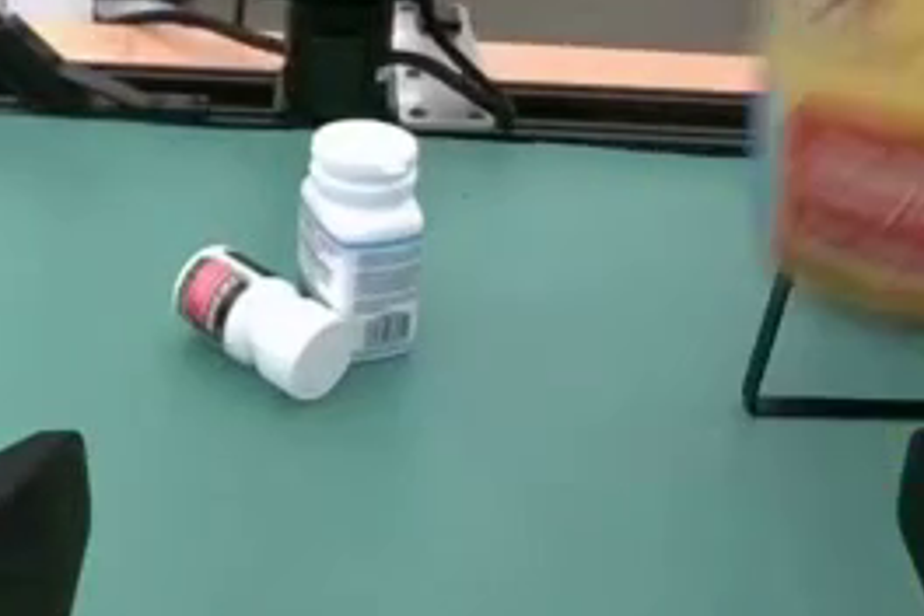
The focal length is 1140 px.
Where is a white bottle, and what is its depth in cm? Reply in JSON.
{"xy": [358, 208], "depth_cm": 40.7}
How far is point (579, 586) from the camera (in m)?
0.35
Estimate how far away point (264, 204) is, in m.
0.53
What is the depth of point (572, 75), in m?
0.66
